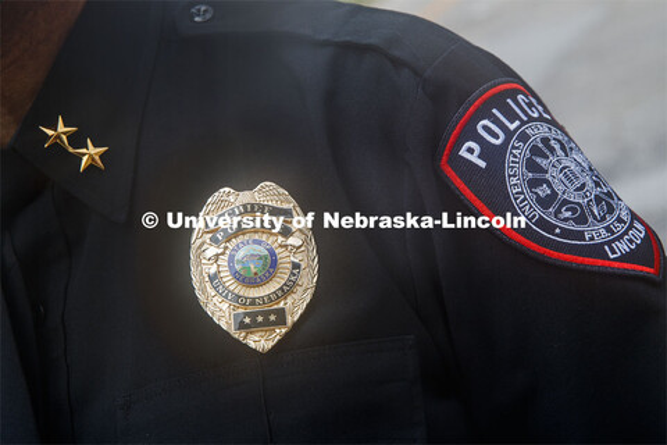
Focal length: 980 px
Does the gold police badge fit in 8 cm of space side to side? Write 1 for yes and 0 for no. 1
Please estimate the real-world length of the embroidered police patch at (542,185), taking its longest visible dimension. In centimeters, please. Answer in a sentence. The estimate for the length of the embroidered police patch at (542,185) is 11.6 cm.
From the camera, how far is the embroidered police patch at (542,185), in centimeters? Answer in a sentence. From where the picture was taken, the embroidered police patch at (542,185) is about 43.7 cm away.
